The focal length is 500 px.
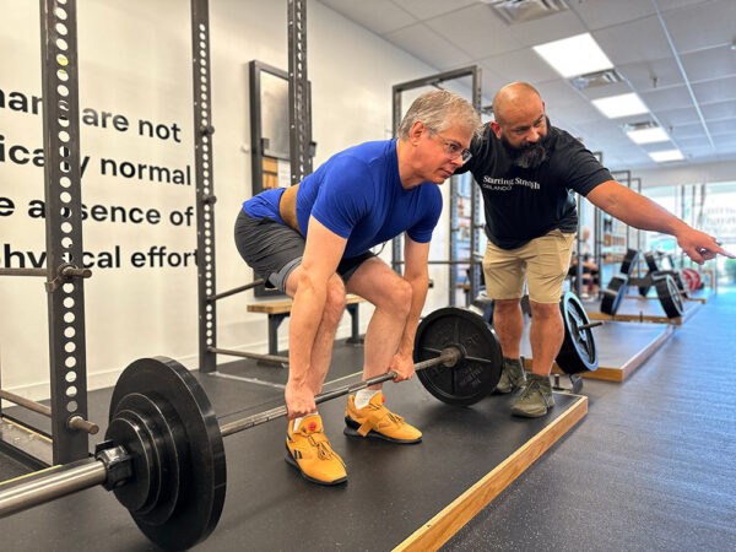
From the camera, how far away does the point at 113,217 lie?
2.46m

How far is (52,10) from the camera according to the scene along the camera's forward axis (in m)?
1.37

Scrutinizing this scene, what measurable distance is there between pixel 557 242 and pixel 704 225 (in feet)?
34.3

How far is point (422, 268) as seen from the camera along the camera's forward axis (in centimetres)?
156

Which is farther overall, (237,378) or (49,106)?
(237,378)

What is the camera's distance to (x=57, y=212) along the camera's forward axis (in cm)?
140

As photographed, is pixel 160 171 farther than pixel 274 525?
Yes

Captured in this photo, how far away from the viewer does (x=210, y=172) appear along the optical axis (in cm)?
254

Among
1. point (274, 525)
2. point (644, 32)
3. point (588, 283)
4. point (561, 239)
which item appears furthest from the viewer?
point (588, 283)

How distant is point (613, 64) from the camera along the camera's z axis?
4.99m

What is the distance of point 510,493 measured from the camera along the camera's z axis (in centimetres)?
139

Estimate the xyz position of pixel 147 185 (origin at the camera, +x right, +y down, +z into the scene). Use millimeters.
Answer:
(-1146, -469, 2607)

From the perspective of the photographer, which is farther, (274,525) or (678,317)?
(678,317)

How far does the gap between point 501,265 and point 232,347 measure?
1.82 m

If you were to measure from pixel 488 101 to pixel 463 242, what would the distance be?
1912 millimetres

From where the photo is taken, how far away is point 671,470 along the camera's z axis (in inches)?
60.2

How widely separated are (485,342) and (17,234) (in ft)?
6.55

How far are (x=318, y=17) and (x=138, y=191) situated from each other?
2031 mm

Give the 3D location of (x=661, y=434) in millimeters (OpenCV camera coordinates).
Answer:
(1076, 582, 1835)

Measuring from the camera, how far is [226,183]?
3043mm

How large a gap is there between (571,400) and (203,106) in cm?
219

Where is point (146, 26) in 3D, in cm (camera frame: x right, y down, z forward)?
(-116, -130, 261)

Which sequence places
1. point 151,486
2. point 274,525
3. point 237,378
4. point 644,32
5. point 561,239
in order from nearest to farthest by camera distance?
point 151,486, point 274,525, point 561,239, point 237,378, point 644,32
